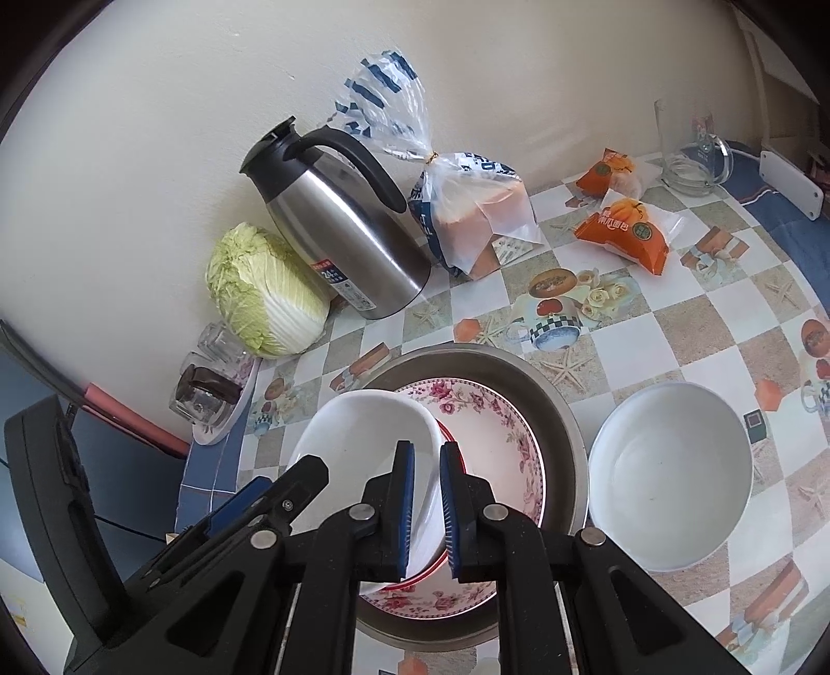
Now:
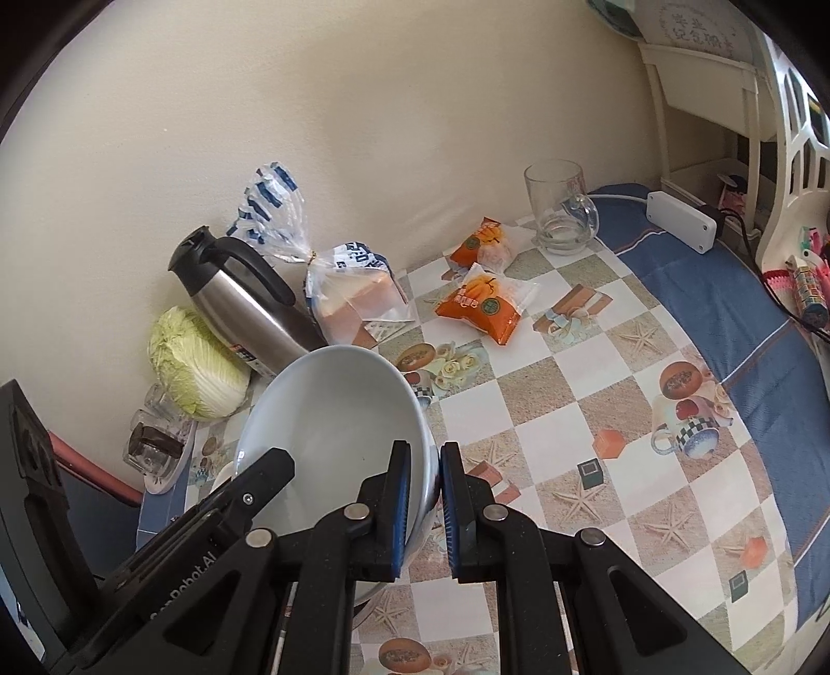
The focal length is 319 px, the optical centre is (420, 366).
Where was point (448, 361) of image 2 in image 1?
[594, 289]
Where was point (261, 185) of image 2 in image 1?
[374, 67]
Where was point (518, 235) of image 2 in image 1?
[646, 169]
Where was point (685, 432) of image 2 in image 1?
[824, 392]
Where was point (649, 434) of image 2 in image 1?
[799, 389]
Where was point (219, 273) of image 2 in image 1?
[306, 174]
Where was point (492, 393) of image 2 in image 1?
[649, 328]
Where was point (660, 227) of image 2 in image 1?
[773, 186]
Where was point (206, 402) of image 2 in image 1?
[276, 334]
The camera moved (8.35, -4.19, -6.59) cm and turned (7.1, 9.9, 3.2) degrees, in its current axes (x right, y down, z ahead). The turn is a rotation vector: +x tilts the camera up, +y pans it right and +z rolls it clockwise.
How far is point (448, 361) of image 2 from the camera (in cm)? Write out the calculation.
Same point in image 1: (594, 289)
Lens distortion: too large to triangulate
Depth ≈ 37.1 cm
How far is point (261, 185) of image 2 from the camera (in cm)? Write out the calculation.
Same point in image 1: (374, 67)
Lens distortion: too large to triangulate
Depth ≈ 27.4 cm
